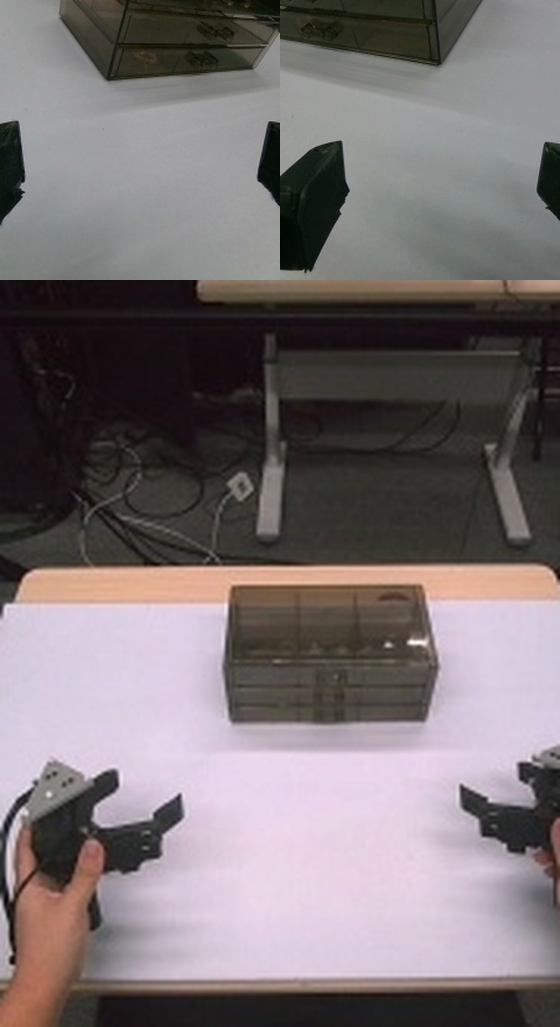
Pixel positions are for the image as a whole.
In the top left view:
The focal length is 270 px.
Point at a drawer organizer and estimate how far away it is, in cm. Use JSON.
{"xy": [176, 26], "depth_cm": 24.6}
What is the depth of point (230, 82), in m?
0.322
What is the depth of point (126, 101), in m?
0.238
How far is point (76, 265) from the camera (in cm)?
13.1
